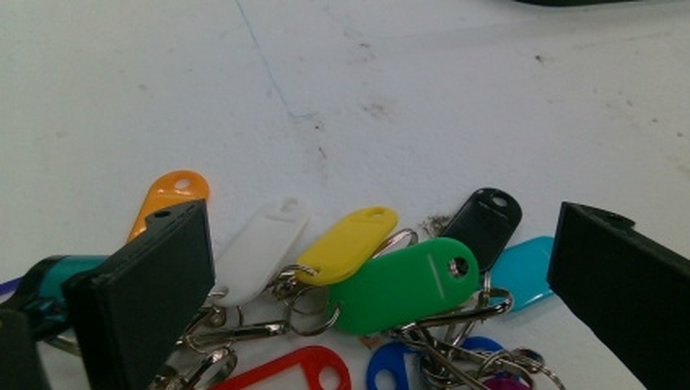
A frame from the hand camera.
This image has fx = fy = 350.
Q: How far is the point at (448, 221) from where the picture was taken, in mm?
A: approximately 146 millimetres
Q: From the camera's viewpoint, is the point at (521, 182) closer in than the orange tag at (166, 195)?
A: nope
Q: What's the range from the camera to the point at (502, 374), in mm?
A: approximately 104 millimetres
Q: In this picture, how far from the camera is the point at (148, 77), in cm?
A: approximately 17.2 centimetres
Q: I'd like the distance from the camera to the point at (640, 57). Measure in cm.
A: approximately 24.5 centimetres
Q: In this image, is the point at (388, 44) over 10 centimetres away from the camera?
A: yep
